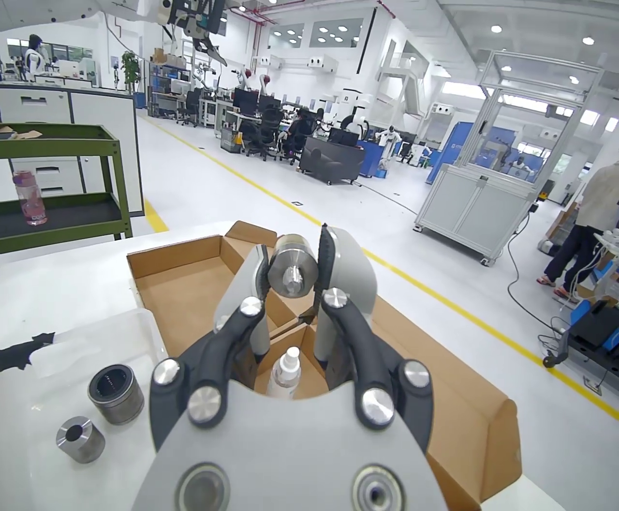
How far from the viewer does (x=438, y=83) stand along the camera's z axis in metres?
5.991

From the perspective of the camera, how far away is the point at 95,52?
470.8cm

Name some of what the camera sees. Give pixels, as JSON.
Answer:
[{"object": "steel cylinder", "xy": [289, 278]}]

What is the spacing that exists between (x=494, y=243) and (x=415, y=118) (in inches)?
222.21

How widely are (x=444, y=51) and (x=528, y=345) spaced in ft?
23.761

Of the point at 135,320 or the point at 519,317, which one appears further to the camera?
the point at 519,317

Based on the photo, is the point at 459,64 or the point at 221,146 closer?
the point at 221,146

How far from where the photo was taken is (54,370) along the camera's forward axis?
0.294 m

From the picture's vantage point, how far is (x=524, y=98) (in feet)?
6.624

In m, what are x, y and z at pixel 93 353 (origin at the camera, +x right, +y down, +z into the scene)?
(-0.304, 0.152, 0.322)

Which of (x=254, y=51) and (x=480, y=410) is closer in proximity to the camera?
(x=480, y=410)

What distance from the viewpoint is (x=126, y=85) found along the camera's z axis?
498.0cm

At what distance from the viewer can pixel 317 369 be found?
0.417m

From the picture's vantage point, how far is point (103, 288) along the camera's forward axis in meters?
0.477

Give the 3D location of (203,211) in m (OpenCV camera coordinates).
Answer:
(-0.883, -0.337, 2.061)

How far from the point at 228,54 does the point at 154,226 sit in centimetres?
715.6

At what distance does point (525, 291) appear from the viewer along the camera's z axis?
6.927ft

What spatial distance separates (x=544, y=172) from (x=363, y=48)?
5799 mm
